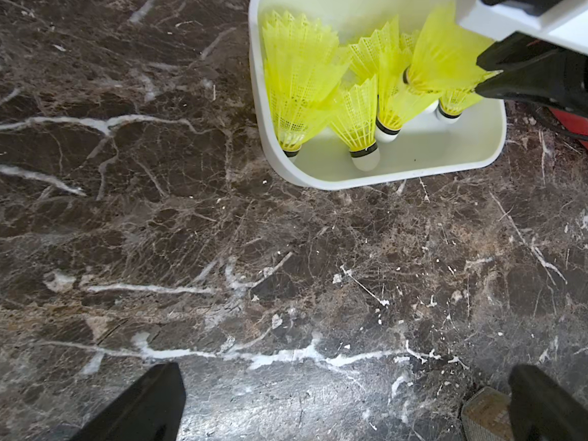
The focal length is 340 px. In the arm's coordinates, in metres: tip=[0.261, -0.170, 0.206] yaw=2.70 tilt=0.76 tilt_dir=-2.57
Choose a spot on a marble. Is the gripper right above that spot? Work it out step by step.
Marble: at (91, 236)
Spot straight below the gripper: (233, 294)
Offset right in the image: about -0.096 m
Offset up in the image: about 0.041 m
Image right, in the arm's axes = (cos(yaw), sin(yaw)) = (cos(2.70), sin(2.70)) = (-0.904, 0.427)
Image up, in the arm's axes = (-sin(yaw), cos(yaw)) = (-0.427, -0.904)
Move = offset right * image right + offset up * image up = -0.096 * (-0.904, 0.427) + 0.041 * (-0.427, -0.904) = (0.069, -0.078) m
Target = tip + move = (0.261, -0.170) + (0.069, -0.078) = (0.330, -0.248) m
Distance to move = sqrt(0.069^2 + (-0.078)^2) = 0.104 m
Lined up (within 0.02 m)? 0.104 >= 0.02, so no
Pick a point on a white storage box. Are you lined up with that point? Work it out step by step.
White storage box: at (354, 1)
Spot straight below the gripper: (233, 294)
Offset right in the image: about 0.085 m
Offset up in the image: about 0.233 m
Image right, in the arm's axes = (cos(yaw), sin(yaw)) = (cos(2.70), sin(2.70)) = (-0.904, 0.427)
Image up, in the arm's axes = (-sin(yaw), cos(yaw)) = (-0.427, -0.904)
Move = offset right * image right + offset up * image up = 0.085 * (-0.904, 0.427) + 0.233 * (-0.427, -0.904) = (-0.176, -0.174) m
Target = tip + move = (0.261, -0.170) + (-0.176, -0.174) = (0.085, -0.344) m
Distance to move = sqrt((-0.176)^2 + (-0.174)^2) = 0.247 m
Lined up (within 0.02 m)? 0.247 >= 0.02, so no
